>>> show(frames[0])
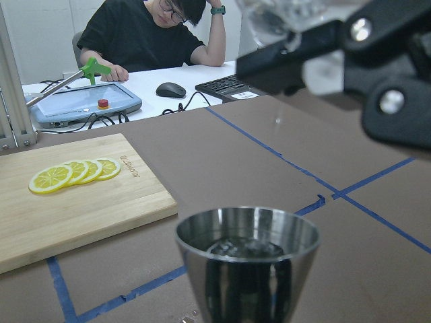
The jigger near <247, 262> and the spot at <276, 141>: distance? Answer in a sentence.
It's about 55.7cm.
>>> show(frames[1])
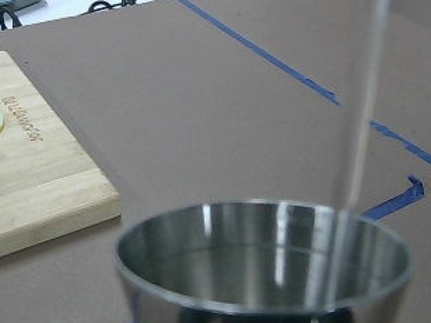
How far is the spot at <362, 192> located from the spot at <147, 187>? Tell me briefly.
15.5cm
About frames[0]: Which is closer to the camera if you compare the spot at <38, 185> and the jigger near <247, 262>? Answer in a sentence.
The jigger near <247, 262> is closer.
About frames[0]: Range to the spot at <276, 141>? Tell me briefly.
About 63.1cm from the camera.
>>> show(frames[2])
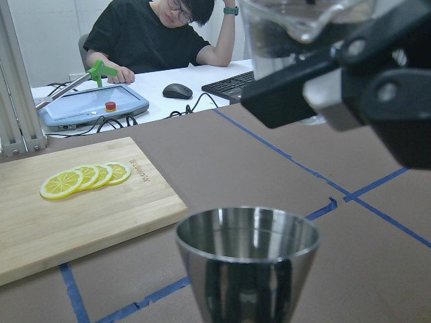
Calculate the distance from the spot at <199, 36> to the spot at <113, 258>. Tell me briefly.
Estimated: 138.5cm.
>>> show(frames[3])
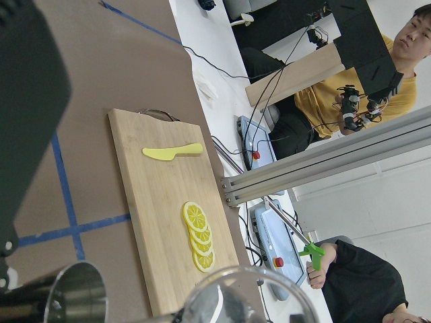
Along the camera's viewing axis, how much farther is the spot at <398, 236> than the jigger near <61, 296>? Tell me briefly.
Estimated 203.6cm.
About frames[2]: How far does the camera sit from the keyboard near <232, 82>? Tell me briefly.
Maybe 121.5cm.
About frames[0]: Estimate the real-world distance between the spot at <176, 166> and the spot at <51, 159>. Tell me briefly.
Looks like 19.5cm.
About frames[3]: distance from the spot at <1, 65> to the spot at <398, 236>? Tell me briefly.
257.6cm
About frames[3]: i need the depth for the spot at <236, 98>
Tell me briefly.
Looks like 124.5cm.
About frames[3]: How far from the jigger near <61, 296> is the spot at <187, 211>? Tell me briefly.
38.2cm or so.
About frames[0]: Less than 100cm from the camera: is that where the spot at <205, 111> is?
Yes.
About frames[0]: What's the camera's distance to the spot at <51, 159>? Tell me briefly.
About 49.0cm.
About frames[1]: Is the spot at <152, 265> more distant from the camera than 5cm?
Yes.
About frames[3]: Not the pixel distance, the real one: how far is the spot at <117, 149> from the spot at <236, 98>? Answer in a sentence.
The distance is about 83.2cm.
